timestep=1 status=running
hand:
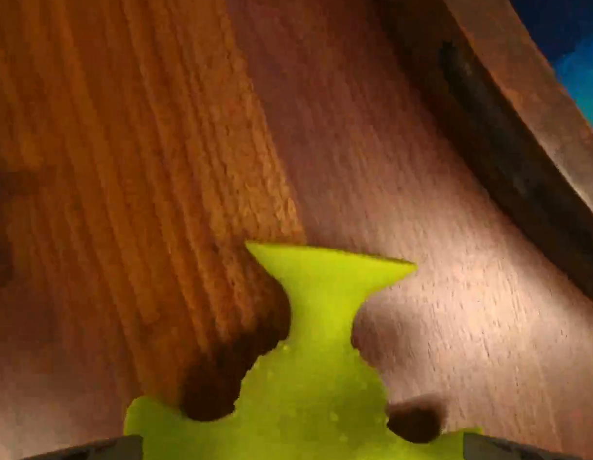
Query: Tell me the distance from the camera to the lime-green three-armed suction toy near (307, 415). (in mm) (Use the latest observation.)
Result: 128
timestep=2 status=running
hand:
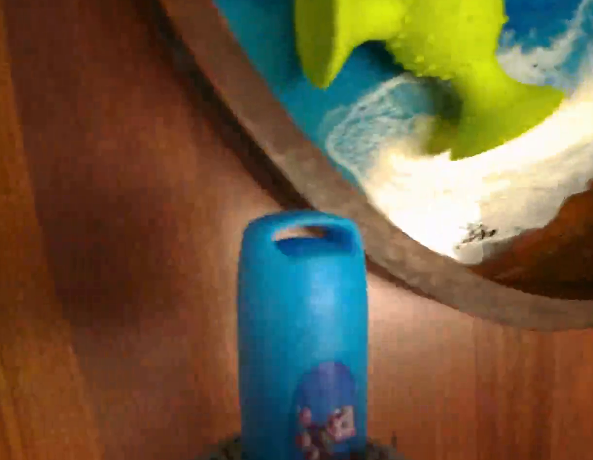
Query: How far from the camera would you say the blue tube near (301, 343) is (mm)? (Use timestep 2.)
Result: 96
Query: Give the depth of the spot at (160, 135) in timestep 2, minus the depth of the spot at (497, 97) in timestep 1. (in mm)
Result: 80
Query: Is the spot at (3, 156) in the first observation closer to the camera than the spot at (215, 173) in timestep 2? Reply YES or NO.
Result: YES
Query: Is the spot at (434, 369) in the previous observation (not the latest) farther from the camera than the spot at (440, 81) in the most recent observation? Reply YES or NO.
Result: NO
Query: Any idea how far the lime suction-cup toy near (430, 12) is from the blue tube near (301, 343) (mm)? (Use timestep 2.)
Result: 132
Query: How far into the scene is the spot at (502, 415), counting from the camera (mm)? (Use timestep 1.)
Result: 163
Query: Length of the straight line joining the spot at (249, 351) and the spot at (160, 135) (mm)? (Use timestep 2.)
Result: 127
